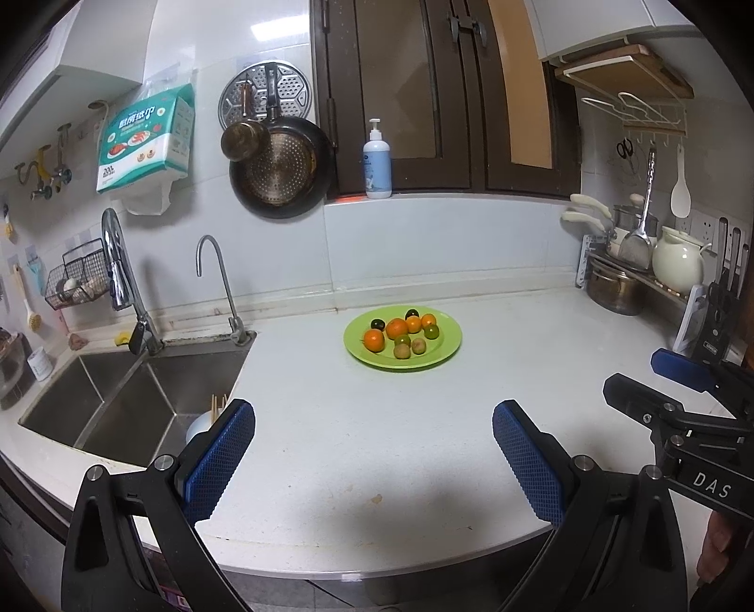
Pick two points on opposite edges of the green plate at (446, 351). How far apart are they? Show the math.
Physical span ~ 21.6 cm
Opposite edges: (343, 338), (462, 338)
Span in pixels = 462 - 343 = 119 px
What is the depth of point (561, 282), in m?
0.710
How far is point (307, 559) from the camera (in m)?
0.201
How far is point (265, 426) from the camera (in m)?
0.367
